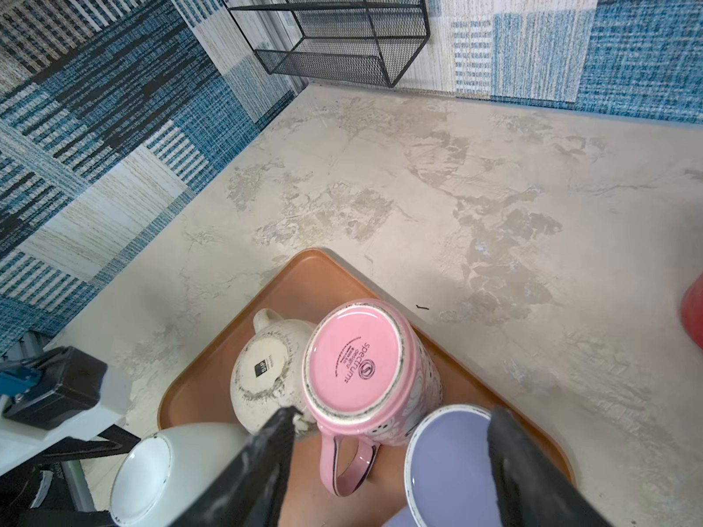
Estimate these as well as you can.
- required lateral move for the pink mug at pixel [371, 377]: left
- the pink mug at pixel [371, 377] forward separation from the fingertips along the tool axis: 3.1 inches
